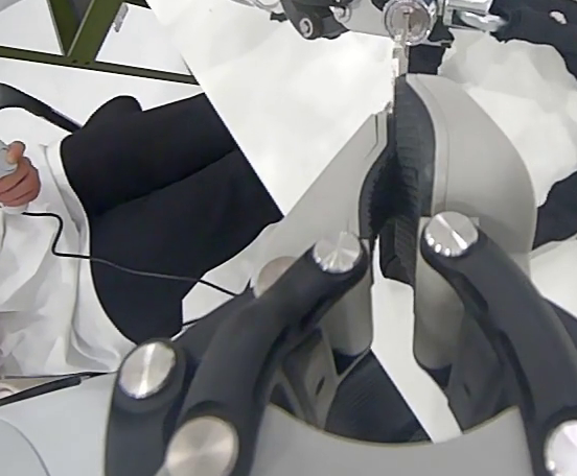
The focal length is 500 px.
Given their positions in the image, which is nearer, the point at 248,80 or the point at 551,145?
the point at 551,145

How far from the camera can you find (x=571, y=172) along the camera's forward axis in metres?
0.256

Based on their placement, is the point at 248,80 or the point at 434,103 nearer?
the point at 434,103

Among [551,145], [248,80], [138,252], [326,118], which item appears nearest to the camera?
[551,145]

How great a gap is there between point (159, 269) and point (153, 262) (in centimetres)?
1.4

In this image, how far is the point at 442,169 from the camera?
97mm

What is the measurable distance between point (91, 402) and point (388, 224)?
0.402m

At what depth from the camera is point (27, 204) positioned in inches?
33.76

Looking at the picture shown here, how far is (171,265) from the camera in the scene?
83.9cm

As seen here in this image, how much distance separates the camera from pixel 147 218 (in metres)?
0.839

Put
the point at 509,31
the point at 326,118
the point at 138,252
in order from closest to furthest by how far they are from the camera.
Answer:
1. the point at 509,31
2. the point at 326,118
3. the point at 138,252

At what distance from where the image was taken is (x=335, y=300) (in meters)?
0.088

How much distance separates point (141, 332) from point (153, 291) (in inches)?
2.86

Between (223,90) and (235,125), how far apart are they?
4.3 cm

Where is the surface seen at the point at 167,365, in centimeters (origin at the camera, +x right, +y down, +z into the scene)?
(-1.7, 1.8, 8.3)

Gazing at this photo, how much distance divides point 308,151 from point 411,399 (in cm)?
20.2

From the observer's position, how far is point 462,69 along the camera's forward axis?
0.299 meters

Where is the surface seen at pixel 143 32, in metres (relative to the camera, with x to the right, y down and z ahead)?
(-0.579, -0.784, 1.988)

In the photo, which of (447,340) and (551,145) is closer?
(447,340)

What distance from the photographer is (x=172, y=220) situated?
823 mm

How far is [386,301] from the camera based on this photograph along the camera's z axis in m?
0.377

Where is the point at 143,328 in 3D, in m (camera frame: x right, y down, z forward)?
(-0.221, 0.134, 0.902)

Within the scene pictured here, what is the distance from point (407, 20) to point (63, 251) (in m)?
0.763
